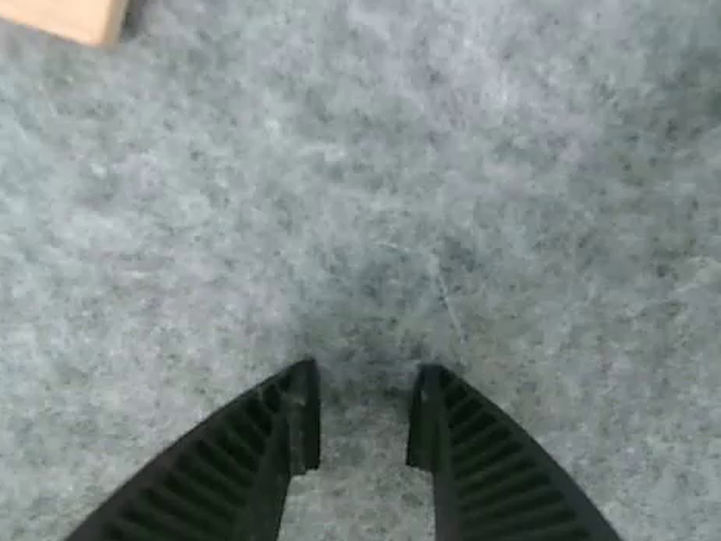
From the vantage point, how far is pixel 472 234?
115 millimetres

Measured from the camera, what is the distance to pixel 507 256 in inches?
4.57

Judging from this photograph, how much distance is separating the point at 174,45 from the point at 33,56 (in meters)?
0.021

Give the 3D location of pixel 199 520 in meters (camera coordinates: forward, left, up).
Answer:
(0.087, 0.020, -0.031)

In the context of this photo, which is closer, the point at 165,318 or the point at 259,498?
the point at 259,498

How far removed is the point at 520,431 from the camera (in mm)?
106

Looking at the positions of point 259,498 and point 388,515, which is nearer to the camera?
point 259,498

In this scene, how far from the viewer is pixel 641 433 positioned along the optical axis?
0.125 metres

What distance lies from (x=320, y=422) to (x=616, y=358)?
0.053m

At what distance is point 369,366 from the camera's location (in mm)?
120

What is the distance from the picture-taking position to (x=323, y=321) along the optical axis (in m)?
0.118

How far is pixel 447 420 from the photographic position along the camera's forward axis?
107mm

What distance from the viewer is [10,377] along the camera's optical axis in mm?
118

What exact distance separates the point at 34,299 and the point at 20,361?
0.037ft

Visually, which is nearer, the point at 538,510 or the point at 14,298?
the point at 538,510

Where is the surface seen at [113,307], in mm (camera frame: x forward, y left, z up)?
(116, 40, -6)

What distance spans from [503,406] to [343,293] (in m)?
0.035

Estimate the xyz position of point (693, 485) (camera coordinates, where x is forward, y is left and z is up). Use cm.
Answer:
(12.8, -6.2, -4.0)

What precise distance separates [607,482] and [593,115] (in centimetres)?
6.6

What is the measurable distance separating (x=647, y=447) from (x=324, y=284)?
0.066 metres

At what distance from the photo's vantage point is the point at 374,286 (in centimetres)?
11.6
